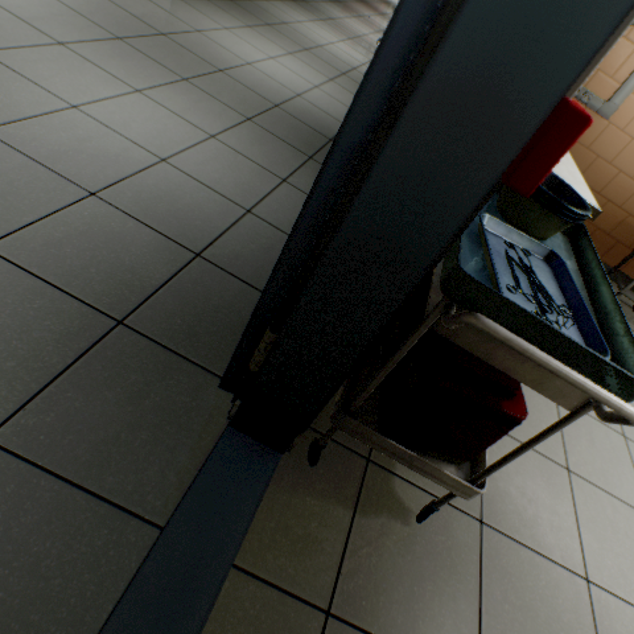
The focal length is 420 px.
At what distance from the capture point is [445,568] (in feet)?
4.54

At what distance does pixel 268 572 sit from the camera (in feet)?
3.89

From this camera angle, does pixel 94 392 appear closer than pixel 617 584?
Yes

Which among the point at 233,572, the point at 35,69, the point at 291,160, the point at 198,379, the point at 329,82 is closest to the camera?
the point at 233,572

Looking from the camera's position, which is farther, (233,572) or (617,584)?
(617,584)

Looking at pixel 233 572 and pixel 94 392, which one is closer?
pixel 233 572

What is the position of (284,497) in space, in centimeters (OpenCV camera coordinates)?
(-9, 56, 134)

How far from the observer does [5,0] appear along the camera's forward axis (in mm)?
2687

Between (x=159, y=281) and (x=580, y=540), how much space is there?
2.03 metres

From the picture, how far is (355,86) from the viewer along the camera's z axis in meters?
4.77

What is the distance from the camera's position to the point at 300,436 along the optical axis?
1387 millimetres

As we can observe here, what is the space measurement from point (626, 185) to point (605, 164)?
0.29 meters

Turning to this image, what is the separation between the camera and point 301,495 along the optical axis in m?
1.36

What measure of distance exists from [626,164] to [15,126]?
174 inches

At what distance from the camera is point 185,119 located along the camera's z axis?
264 cm

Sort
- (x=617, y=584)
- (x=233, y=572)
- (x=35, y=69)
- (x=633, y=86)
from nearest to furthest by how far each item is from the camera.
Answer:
1. (x=233, y=572)
2. (x=617, y=584)
3. (x=35, y=69)
4. (x=633, y=86)

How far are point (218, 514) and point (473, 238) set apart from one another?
1.06 meters

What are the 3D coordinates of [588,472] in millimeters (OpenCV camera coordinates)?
(1356, 772, 1994)

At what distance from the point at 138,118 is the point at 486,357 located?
7.66ft

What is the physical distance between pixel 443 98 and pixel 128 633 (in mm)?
1254

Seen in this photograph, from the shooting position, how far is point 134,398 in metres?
1.37

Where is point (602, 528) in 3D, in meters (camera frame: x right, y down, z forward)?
(1.28, 0.94, 1.78)

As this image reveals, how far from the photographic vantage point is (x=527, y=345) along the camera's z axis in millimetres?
777
